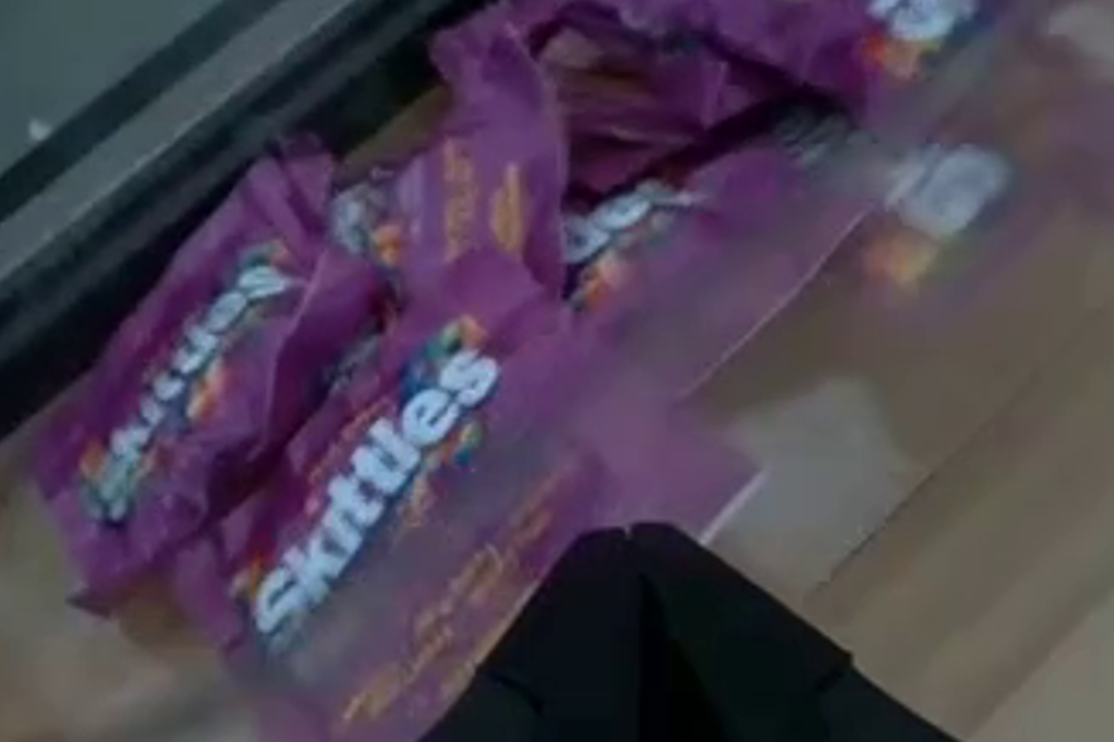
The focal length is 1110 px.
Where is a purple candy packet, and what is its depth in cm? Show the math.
Position in the image: (490, 442)
Edges: (228, 657), (618, 367)
Size in pixels = √((618 - 228)² + (657 - 367)²) = 486 px
Actual size ≈ 8.8 cm
Distance from the camera = focal length × actual size / size in pixels = 1110 × 8.8 / 486 = 20.1 cm
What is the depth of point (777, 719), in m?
0.067
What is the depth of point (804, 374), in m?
0.213
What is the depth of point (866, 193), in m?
0.226
